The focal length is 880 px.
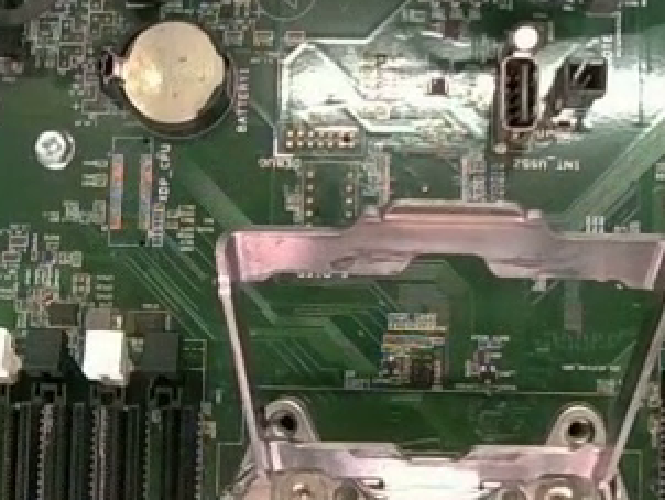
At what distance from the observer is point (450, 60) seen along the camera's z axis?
0.173 meters

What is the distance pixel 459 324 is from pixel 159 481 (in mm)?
64

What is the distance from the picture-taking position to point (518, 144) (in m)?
0.167

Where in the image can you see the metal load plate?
(445, 250)

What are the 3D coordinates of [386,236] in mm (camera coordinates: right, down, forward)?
(7, -2, 109)

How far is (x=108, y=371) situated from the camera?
0.150 m

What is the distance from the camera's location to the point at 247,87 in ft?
0.573

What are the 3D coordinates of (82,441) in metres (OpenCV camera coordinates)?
(-0.046, 0.036, 0.162)

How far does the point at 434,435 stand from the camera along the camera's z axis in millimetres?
163

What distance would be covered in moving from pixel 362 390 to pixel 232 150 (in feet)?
0.173

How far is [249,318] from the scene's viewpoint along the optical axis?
0.552 feet

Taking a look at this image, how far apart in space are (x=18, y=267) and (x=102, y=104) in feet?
0.117

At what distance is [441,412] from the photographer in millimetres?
163

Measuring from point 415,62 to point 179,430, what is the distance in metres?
0.084

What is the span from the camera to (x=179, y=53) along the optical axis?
0.170 metres
